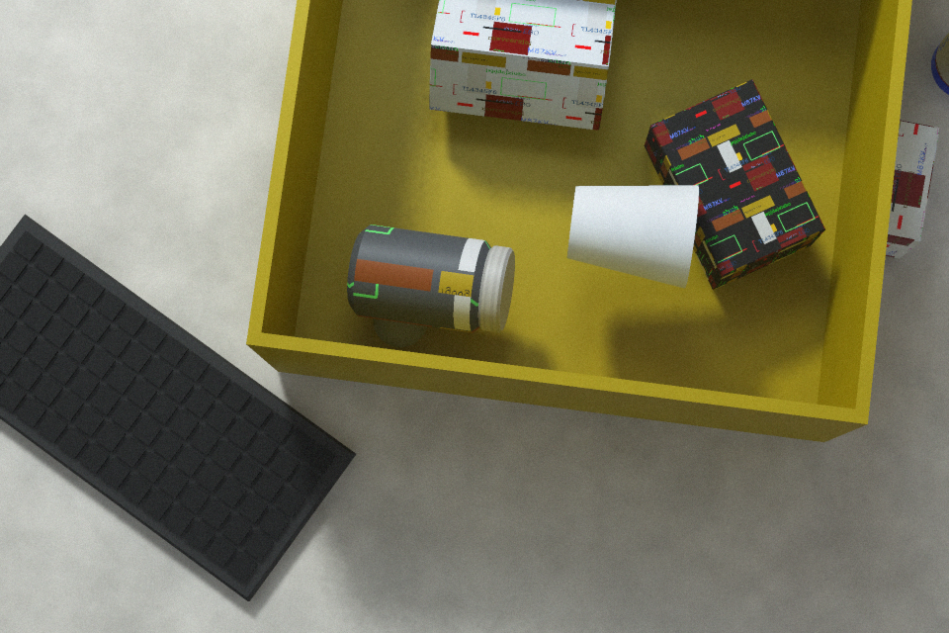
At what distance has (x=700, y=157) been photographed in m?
1.342

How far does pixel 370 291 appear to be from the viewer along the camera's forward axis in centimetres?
131.1

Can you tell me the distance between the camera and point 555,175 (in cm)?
141.2

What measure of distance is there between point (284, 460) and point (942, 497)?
0.474 metres

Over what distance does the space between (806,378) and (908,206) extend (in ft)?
0.483

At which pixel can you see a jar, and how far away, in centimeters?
(430, 279), 130.2 centimeters

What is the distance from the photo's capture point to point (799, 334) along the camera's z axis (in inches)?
54.84

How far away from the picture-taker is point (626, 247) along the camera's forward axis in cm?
128.6

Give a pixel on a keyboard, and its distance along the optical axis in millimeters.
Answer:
[154,414], 1380 millimeters

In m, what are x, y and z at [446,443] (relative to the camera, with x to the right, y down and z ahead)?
(-0.020, 0.092, 1.390)

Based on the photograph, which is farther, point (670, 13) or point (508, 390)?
point (670, 13)

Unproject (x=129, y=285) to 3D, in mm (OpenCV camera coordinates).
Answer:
(-254, -23, 1410)

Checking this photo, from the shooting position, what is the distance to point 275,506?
137.3 cm

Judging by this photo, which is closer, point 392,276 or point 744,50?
point 392,276

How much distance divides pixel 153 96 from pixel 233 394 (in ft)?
0.769

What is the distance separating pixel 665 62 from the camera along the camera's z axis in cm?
142.2

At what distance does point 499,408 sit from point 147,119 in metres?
0.340

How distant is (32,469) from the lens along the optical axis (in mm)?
1394
